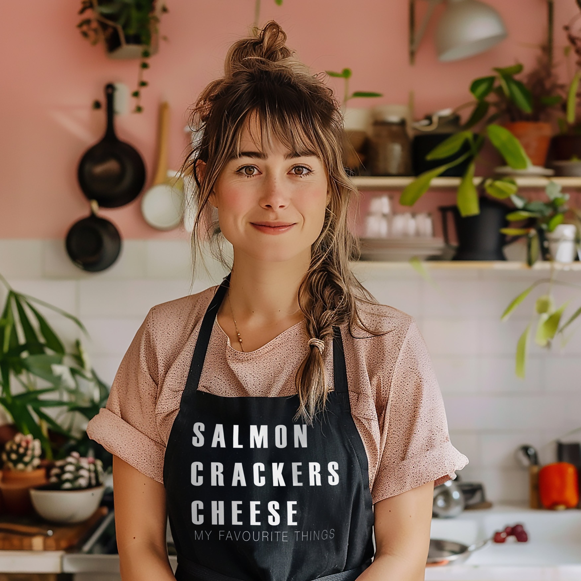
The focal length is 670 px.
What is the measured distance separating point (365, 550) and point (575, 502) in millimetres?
1316

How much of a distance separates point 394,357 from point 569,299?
1.46 m

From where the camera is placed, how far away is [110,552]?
69.3 inches

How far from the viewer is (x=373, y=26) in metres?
2.31

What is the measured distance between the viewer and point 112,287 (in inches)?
92.7

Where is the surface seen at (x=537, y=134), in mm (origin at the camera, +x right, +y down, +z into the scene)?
(790, -501, 2135)

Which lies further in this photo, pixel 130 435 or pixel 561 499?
pixel 561 499

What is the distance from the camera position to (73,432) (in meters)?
2.26

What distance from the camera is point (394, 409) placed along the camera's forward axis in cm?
107

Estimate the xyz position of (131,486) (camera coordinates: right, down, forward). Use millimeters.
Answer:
(-267, 329, 1119)

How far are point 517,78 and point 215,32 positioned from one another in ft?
3.48

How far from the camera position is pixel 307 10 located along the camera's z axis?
7.59 feet

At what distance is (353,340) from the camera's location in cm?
111

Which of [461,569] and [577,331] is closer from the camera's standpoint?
[461,569]

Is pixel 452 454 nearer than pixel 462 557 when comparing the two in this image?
Yes

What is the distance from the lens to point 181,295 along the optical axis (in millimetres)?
2322

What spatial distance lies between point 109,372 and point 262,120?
1.54 m

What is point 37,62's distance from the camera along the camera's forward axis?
2338 millimetres

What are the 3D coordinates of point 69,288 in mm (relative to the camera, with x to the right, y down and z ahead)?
(-784, -9, 2361)

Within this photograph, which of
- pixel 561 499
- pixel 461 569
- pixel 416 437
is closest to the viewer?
pixel 416 437

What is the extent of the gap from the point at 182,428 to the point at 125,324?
1312mm

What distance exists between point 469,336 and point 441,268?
1.05 feet

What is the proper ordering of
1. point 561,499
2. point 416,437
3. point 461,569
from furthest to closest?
point 561,499
point 461,569
point 416,437
